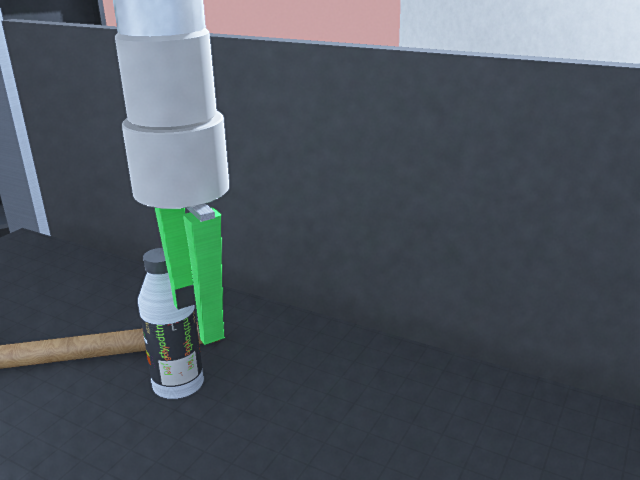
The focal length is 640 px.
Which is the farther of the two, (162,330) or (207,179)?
(162,330)

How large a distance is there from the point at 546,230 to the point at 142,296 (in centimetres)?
41.1

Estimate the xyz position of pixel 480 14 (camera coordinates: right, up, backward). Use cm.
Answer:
(113.1, 159.0, -451.2)

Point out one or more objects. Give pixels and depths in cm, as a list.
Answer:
- bottle (168,333): 61.5 cm

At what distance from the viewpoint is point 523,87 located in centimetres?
61.4

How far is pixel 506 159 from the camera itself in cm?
65.0

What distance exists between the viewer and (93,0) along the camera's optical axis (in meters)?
2.155

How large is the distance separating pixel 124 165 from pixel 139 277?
175 millimetres

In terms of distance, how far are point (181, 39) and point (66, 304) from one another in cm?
50.7

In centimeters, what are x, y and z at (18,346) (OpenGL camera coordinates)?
(-32.6, -11.5, -69.2)

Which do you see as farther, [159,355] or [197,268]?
[159,355]

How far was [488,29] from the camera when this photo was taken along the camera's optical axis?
4.469 meters

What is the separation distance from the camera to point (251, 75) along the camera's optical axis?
762 millimetres

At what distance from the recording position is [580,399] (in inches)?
25.05

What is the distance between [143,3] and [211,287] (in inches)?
8.16

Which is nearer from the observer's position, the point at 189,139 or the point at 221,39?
the point at 189,139

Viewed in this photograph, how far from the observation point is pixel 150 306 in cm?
60.4

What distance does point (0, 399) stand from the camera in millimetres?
654
